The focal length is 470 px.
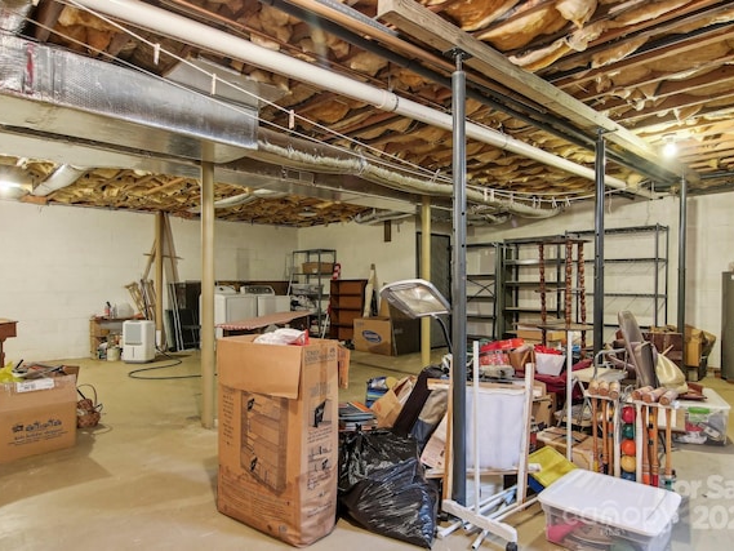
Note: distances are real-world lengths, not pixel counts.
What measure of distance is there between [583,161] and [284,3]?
4024 mm

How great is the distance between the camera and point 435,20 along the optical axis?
2.15 metres

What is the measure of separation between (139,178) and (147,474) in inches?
144

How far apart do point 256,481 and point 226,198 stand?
16.9 feet

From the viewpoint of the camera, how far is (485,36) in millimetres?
2365

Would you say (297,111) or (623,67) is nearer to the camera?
(623,67)

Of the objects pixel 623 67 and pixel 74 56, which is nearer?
pixel 74 56

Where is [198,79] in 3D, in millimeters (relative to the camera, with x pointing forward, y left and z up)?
(2715, 957, 1112)

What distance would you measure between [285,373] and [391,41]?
164cm

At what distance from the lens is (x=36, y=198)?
665 cm

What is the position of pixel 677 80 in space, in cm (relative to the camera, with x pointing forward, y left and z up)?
(304, -202, 127)

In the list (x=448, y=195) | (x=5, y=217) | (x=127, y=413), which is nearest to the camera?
(x=127, y=413)

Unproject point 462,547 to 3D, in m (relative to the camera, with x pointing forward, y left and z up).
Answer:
(2.06, -0.42, -1.19)

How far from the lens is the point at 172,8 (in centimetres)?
225

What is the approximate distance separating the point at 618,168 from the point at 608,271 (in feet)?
5.49

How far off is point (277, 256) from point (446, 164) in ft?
17.4

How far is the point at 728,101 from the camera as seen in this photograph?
336cm

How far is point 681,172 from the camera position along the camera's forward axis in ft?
16.3

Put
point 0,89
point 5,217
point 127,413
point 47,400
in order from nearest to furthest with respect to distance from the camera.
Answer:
1. point 0,89
2. point 47,400
3. point 127,413
4. point 5,217

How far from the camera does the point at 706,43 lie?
2416mm

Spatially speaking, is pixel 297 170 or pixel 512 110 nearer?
pixel 512 110

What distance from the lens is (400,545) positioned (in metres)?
2.09

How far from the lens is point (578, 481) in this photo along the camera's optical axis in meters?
2.23
